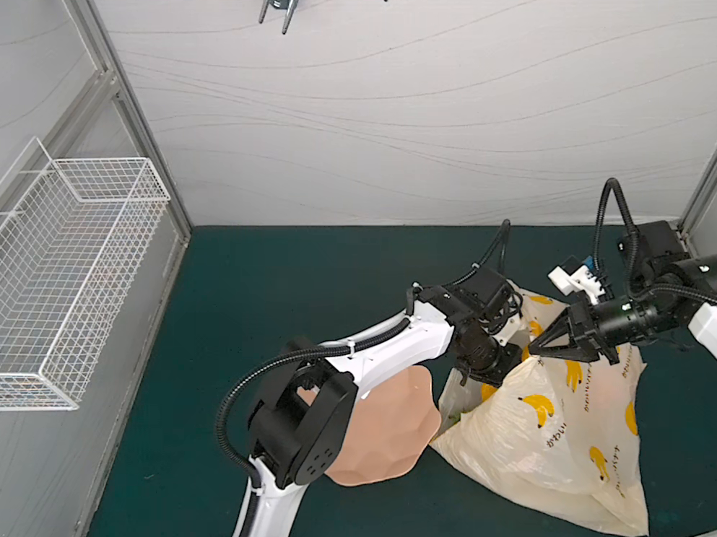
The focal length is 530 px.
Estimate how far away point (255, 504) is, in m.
0.570
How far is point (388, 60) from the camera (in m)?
0.956
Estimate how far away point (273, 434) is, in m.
0.534
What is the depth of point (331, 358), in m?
0.541
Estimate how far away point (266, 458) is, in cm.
56.9
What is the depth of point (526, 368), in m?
0.708
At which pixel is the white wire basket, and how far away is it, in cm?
(24, 303), 70.4 cm
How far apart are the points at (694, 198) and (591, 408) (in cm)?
65.5
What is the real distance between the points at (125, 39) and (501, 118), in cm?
69.5
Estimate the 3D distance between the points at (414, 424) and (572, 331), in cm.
36.9
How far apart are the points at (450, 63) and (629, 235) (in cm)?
50.0
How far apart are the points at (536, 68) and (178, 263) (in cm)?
87.7
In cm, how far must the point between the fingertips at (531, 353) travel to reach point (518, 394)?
5.9
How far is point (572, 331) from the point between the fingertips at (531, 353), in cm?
9.1
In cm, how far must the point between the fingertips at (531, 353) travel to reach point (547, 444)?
12.4
